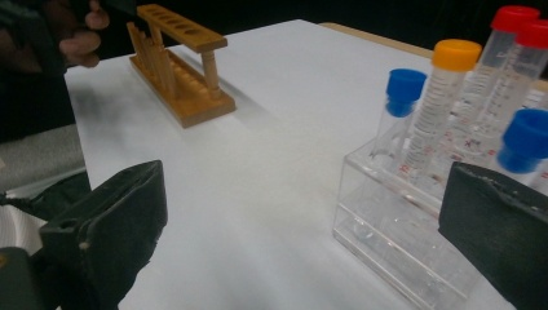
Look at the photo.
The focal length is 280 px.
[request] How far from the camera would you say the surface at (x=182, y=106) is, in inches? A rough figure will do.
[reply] 13 inches
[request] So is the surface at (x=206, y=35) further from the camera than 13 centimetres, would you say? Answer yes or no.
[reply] yes
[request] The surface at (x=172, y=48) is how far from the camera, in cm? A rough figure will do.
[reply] 54 centimetres
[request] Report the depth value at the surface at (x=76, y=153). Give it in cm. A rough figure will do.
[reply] 130 centimetres
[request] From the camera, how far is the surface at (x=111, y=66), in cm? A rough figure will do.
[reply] 47 centimetres
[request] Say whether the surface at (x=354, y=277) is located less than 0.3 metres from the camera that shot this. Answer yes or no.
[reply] yes
